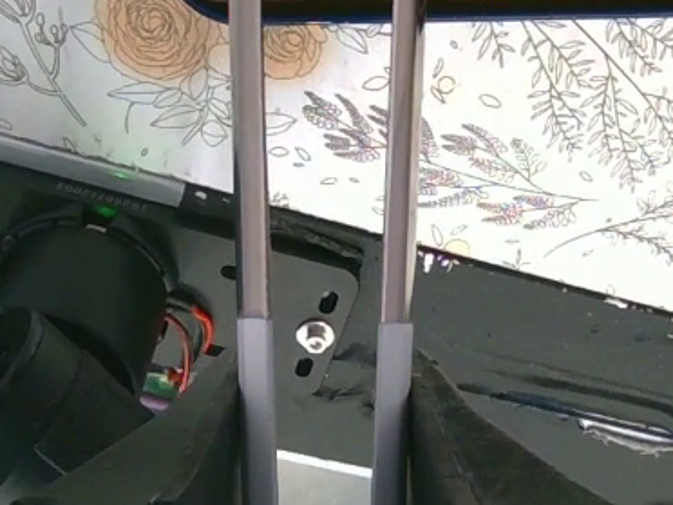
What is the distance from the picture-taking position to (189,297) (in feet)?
1.00

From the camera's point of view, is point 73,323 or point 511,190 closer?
point 73,323

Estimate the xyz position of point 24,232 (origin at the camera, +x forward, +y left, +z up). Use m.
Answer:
(0.280, 0.113, 0.007)

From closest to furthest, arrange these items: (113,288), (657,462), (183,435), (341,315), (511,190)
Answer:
(183,435) → (113,288) → (511,190) → (341,315) → (657,462)

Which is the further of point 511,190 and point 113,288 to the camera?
point 511,190

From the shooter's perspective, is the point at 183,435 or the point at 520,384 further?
the point at 520,384

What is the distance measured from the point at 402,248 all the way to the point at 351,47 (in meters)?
0.15

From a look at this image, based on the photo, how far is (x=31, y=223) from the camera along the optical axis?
0.919ft

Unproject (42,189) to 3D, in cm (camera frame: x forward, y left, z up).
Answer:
(28.2, 10.7, 2.3)

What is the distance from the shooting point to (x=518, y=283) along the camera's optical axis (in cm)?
30.7

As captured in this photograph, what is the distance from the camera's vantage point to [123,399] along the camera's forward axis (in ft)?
0.68

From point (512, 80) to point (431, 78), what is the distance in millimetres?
27

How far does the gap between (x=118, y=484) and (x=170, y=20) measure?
0.656ft

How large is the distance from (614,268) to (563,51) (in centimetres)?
9.3

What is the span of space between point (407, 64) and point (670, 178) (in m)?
0.19

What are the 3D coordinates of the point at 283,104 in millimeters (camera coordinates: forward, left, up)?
(268, 18, 51)

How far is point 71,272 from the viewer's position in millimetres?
258

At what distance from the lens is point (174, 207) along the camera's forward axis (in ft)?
0.95

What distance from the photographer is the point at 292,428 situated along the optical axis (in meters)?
0.35

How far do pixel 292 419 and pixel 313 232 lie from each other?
0.314 ft

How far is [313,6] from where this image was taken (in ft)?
0.64

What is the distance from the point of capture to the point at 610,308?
0.31 meters

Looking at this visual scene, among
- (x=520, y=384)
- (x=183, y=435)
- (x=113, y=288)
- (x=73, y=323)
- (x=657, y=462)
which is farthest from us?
(x=657, y=462)
